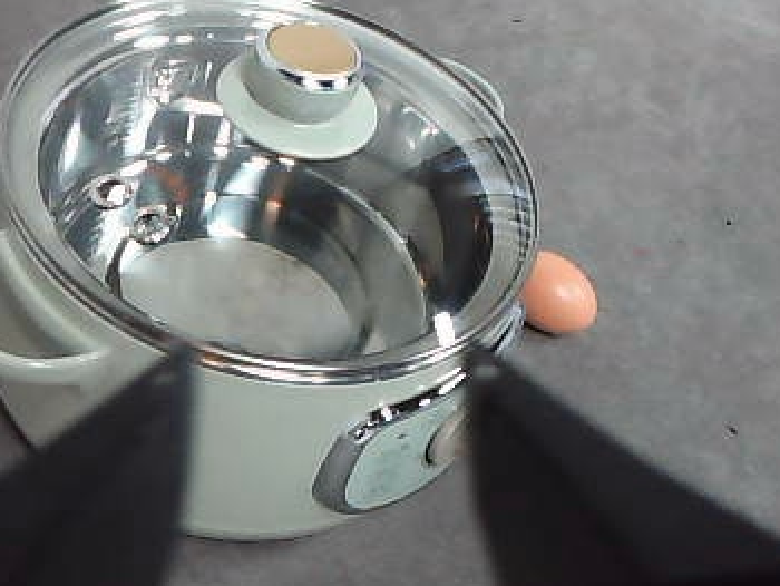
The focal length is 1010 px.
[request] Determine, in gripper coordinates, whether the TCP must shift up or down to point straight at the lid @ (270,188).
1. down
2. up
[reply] 1
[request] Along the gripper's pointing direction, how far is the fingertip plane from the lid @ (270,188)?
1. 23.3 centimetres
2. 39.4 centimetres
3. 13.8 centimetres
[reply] 2
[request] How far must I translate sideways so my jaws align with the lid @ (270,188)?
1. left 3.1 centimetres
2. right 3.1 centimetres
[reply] 1
